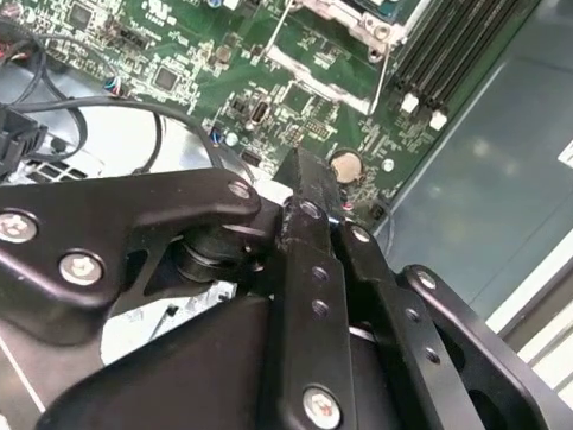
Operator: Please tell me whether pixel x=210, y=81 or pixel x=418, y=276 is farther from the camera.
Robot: Pixel x=210, y=81.
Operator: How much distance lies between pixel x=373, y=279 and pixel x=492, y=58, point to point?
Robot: 224 mm
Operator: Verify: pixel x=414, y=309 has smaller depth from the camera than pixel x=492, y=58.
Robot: Yes.
